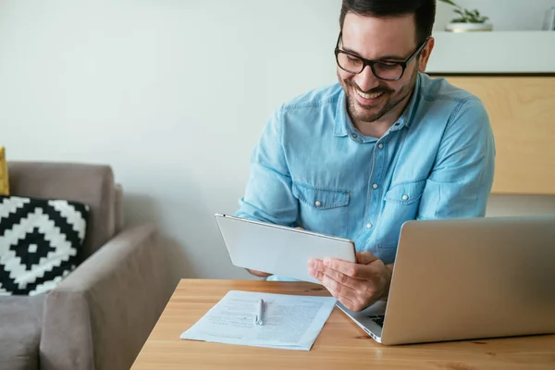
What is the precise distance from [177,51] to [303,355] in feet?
5.18

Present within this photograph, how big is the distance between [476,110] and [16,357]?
1.33 metres

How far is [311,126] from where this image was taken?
4.40ft

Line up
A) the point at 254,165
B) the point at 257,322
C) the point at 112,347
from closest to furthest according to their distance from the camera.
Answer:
the point at 257,322
the point at 254,165
the point at 112,347

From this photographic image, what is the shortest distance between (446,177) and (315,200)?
305 mm

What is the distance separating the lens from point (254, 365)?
83 centimetres

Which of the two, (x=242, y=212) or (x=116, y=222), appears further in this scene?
(x=116, y=222)

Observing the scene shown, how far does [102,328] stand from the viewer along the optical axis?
158cm

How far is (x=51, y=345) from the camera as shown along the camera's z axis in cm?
149

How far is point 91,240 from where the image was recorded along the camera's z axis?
201cm

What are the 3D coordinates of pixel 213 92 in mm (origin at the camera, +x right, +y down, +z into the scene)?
(-257, -367, 2188)

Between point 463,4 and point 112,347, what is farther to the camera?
point 463,4

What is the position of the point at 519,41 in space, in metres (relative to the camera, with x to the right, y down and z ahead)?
(0.83, -0.49, 1.88)

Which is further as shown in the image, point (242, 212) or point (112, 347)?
point (112, 347)

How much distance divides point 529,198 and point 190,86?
4.71 ft

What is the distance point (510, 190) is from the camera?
1.99 meters

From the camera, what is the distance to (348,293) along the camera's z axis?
3.22ft

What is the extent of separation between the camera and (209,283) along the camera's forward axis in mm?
1136

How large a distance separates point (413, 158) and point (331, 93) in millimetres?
260

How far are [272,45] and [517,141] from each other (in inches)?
38.4

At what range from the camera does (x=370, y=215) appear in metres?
1.31

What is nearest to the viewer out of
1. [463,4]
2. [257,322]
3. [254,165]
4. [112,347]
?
[257,322]

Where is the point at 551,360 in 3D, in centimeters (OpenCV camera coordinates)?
(43, 28, 86)
